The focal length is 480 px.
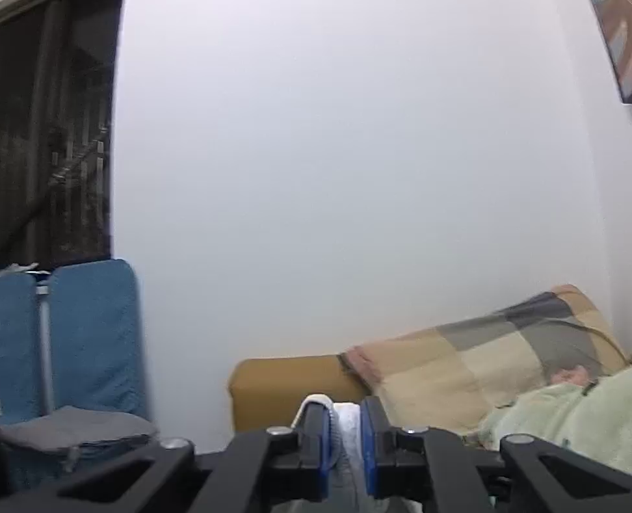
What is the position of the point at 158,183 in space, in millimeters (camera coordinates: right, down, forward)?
(-505, -240, 1491)

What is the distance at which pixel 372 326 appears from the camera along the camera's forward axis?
133.2 cm

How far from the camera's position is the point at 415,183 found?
1.357m

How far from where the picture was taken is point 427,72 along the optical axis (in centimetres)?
138.5

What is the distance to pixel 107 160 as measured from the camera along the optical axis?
1598 millimetres

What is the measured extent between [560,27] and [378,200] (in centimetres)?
86.5

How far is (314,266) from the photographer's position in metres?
1.377

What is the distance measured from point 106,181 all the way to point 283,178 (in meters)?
0.671

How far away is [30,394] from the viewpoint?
4.598 feet

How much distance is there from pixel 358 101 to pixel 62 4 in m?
1.480

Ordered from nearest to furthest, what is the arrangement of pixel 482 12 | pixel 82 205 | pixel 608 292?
pixel 608 292, pixel 482 12, pixel 82 205

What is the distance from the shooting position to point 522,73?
4.385 ft

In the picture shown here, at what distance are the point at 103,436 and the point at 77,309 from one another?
508mm

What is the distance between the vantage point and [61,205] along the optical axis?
65.94 inches

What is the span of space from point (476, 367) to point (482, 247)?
16.19 inches

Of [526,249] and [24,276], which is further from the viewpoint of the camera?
[24,276]

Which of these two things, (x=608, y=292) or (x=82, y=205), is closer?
(x=608, y=292)

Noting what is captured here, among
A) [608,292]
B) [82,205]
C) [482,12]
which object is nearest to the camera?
[608,292]

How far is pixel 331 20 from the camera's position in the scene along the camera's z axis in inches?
57.12

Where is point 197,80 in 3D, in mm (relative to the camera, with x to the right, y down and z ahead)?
(-395, -586, 1503)

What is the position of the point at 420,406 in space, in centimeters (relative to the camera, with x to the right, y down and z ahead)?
(21.6, 31.1, 95.9)

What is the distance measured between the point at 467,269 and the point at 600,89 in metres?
0.658

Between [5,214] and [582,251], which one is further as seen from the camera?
[5,214]
